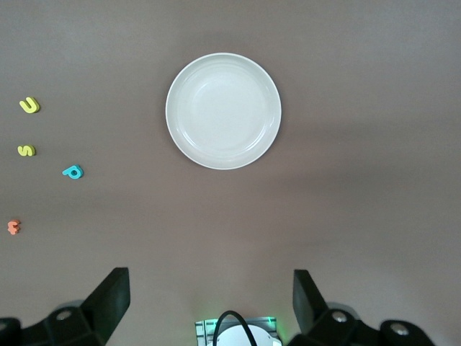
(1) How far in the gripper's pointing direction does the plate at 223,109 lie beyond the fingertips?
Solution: 35.0 cm
